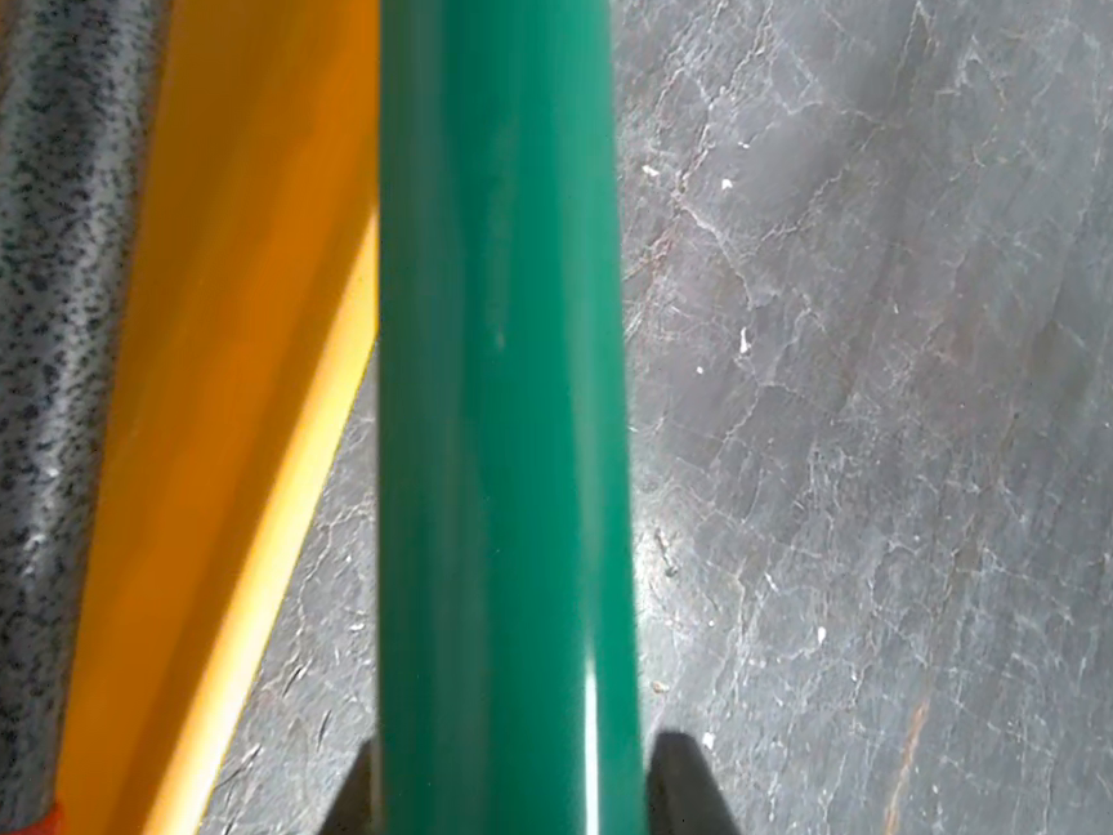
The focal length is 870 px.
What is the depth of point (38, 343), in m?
0.112
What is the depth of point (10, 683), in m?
0.105
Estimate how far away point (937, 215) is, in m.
0.327
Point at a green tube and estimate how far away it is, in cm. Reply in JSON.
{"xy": [514, 827], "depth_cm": 5.8}
